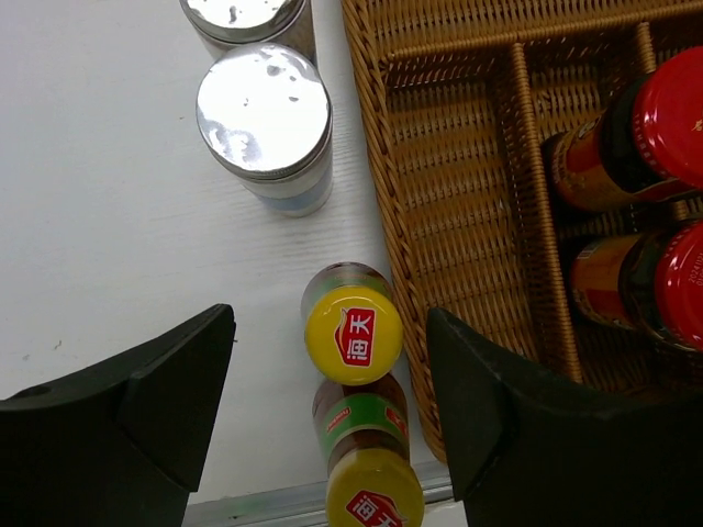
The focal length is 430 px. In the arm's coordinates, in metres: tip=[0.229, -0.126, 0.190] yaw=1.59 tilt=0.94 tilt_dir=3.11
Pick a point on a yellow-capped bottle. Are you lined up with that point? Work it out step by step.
Yellow-capped bottle: at (353, 338)
Spot straight below the gripper: (327, 314)
Offset right in the picture ≈ 0.010 m
Offset up in the picture ≈ -0.009 m
Picture right, in the arm's axes = (cos(yaw), sin(yaw)) = (cos(1.59), sin(1.59)) = (-0.019, 1.000)
Picture up, in the arm's axes = (-sin(yaw), cos(yaw)) = (-1.000, -0.019)
Move = offset right × picture right + offset up × picture up = 0.010 × (-0.019, 1.000) + (-0.009) × (-1.000, -0.019) = (0.009, 0.010) m
Target = tip + move = (0.229, -0.126) + (0.009, 0.010) = (0.238, -0.116) m
Length of the move = √(0.009² + 0.010²) = 0.013 m
Lined up (within 0.02 m)? 0.013 < 0.02, so yes
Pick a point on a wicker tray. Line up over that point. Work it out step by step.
Wicker tray: at (379, 165)
Spot straight below the gripper: (327, 314)
Offset right in the picture ≈ 0.035 m
Offset up in the picture ≈ 0.086 m
Picture right, in the arm's axes = (cos(yaw), sin(yaw)) = (cos(1.59), sin(1.59)) = (-0.019, 1.000)
Picture up, in the arm's axes = (-sin(yaw), cos(yaw)) = (-1.000, -0.019)
Move = offset right × picture right + offset up × picture up = 0.035 × (-0.019, 1.000) + 0.086 × (-1.000, -0.019) = (-0.087, 0.033) m
Target = tip + move = (0.229, -0.126) + (-0.087, 0.033) = (0.142, -0.093) m
Length of the move = √((-0.087)² + 0.033²) = 0.093 m
Already lined up (within 0.02 m)? 0.093 ≥ 0.02, so no
